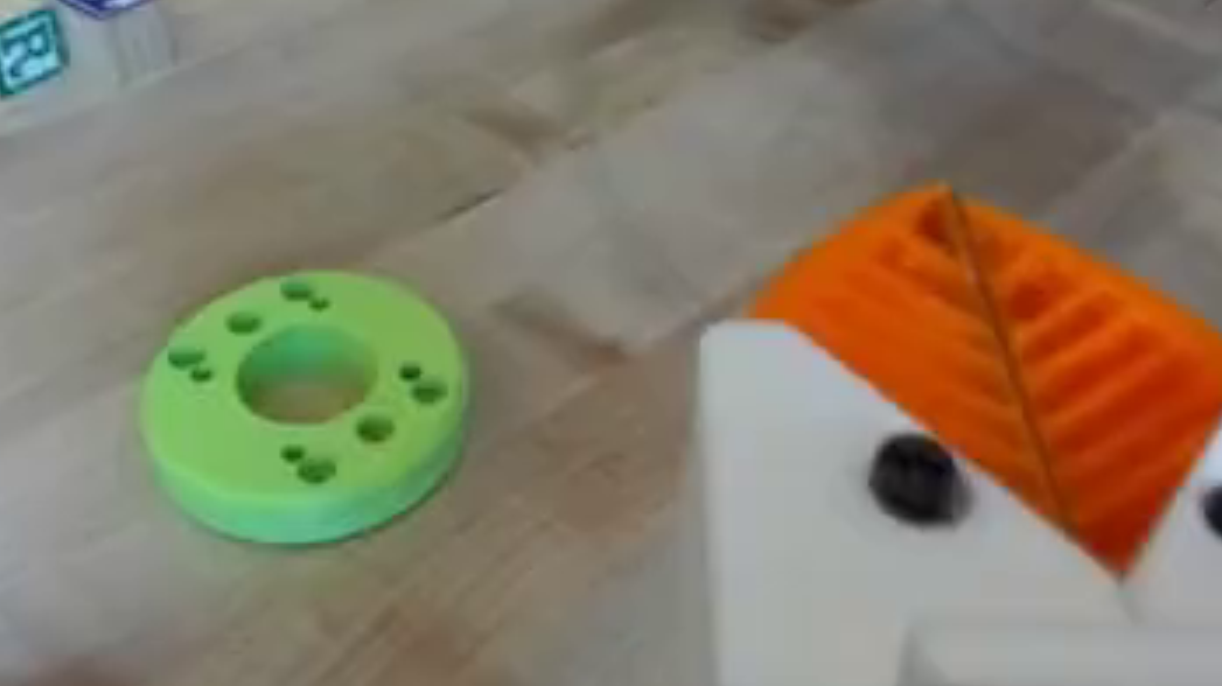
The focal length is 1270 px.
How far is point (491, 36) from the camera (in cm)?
55.0
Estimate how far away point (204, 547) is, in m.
0.339
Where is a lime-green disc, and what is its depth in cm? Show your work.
Pixel: (306, 393)
Endpoints: (141, 409), (467, 409)
Span in pixels = 467 - 141 = 326 px
Actual span ≈ 8.9 cm
Depth = focal length · actual span / span in pixels = 1270 · 8.9 / 326 = 34.7 cm
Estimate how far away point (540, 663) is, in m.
0.319
